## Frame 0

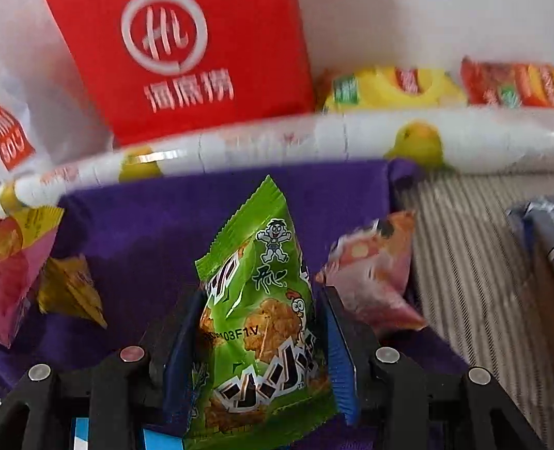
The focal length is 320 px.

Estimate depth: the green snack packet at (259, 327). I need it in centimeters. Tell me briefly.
Looks like 8.6 centimetres.

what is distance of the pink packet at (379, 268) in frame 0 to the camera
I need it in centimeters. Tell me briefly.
About 14.5 centimetres from the camera.

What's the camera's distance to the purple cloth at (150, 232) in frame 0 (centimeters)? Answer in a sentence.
The depth is 27.9 centimetres.

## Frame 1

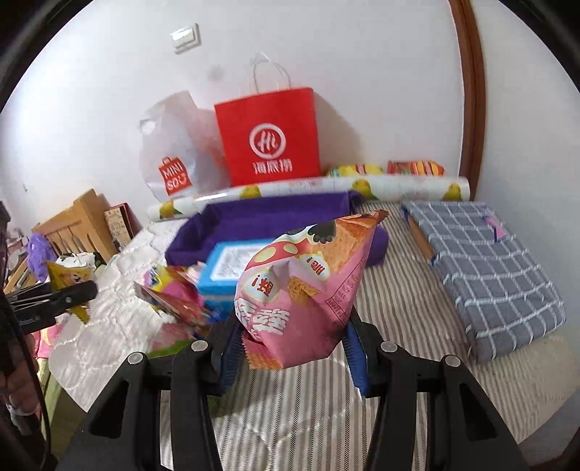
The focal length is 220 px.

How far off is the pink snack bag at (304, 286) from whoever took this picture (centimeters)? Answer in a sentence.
It's roughly 8.9 centimetres from the lens.

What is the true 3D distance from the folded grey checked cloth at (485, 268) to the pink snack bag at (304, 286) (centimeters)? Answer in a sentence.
It's about 31.6 centimetres.

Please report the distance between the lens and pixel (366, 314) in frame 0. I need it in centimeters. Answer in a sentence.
It's 13.9 centimetres away.

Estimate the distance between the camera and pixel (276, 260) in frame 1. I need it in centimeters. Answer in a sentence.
I'd estimate 9.1 centimetres.

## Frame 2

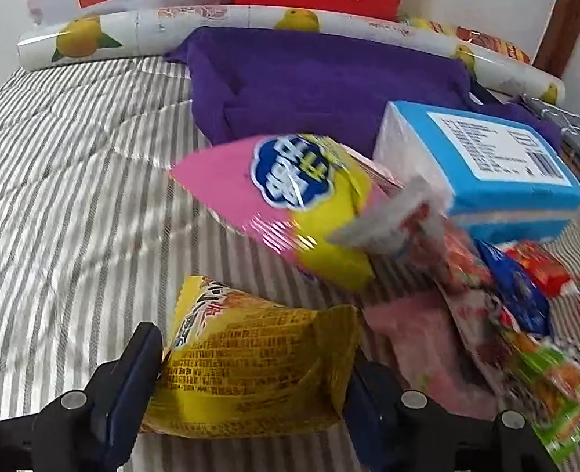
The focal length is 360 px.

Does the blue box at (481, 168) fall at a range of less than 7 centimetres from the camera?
No.

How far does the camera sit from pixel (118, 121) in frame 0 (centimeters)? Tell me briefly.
31.1 centimetres from the camera.

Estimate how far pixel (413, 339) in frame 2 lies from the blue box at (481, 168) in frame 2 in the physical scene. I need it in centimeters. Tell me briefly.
~10.7 centimetres

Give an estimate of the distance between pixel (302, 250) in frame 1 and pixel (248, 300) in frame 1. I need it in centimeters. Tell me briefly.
Approximately 3.1 centimetres.

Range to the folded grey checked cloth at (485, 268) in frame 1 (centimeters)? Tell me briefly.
Close to 23.9 centimetres.

